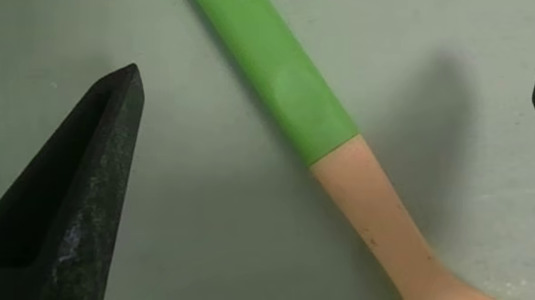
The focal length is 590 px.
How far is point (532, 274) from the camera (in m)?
0.149
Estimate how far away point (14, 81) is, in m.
0.150
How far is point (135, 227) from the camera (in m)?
0.148
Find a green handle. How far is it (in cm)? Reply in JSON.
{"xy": [252, 30], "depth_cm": 14.6}
